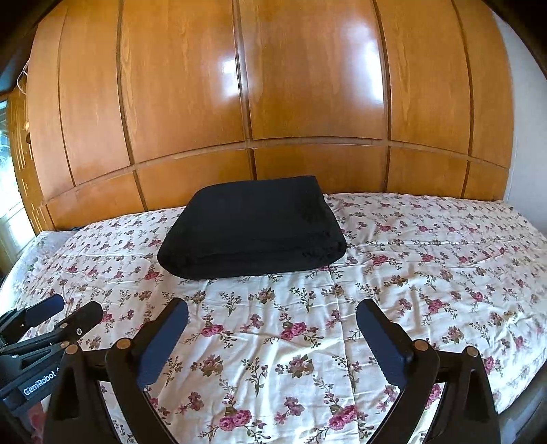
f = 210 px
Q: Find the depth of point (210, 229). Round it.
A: Maybe 31 cm.
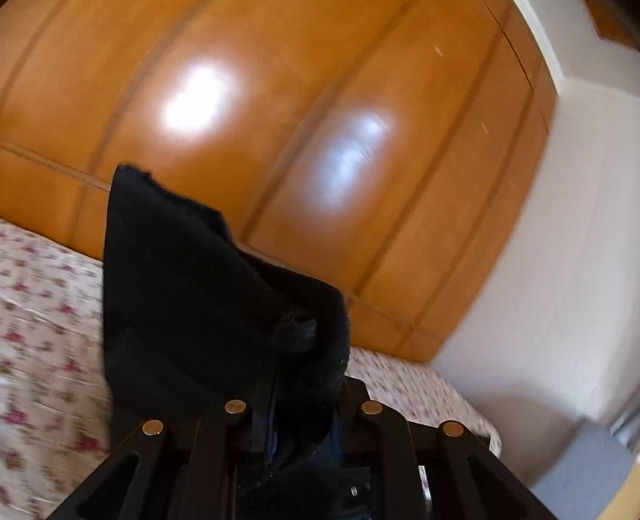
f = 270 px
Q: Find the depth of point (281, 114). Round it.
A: Maybe 53 cm.
